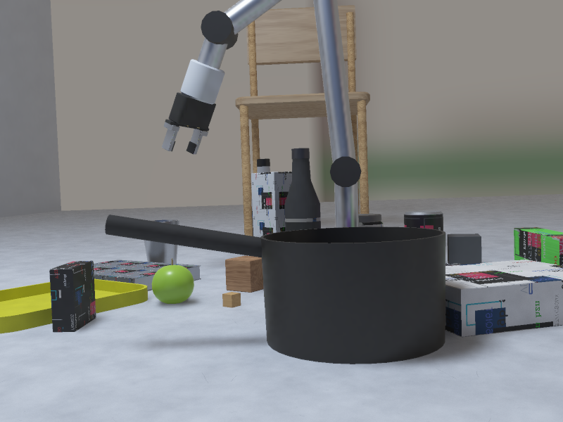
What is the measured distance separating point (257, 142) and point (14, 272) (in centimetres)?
118.0

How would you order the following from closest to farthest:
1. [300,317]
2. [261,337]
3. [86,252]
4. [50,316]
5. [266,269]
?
[300,317], [266,269], [261,337], [50,316], [86,252]

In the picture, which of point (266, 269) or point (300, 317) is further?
point (266, 269)

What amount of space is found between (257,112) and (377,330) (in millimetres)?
1597

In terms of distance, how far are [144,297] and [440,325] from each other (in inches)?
18.85

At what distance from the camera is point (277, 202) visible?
101.0 centimetres

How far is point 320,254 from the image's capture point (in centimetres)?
55.7

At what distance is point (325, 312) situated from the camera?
559 millimetres

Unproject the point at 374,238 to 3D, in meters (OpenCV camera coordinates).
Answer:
(0.116, 0.034, 0.735)

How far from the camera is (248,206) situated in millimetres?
1913

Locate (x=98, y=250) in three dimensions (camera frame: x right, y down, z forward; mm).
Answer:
(-536, 114, 1722)

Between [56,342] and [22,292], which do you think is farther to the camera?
[22,292]

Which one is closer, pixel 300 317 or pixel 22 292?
pixel 300 317

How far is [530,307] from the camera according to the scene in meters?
0.659

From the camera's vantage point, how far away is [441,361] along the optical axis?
554 millimetres

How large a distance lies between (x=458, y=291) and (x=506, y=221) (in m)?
1.748

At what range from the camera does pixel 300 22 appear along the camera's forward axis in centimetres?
226.5

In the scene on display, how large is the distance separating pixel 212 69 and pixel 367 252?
705 millimetres

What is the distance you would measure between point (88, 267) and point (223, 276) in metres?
0.383

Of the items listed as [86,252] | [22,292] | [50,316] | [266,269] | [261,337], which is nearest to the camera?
[266,269]

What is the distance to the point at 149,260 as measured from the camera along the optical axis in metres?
1.217

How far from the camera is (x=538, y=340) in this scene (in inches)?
24.15

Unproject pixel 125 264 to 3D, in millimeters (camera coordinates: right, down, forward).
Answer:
(-308, 105, 1162)
